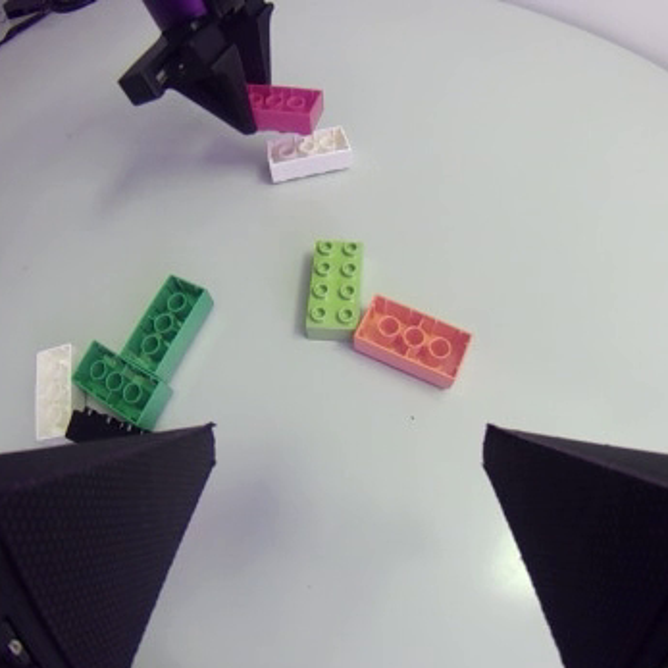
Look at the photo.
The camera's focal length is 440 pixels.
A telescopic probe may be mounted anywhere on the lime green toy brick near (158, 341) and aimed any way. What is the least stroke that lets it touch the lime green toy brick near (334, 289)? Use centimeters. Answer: 6
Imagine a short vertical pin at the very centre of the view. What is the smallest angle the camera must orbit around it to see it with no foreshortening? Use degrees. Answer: 66
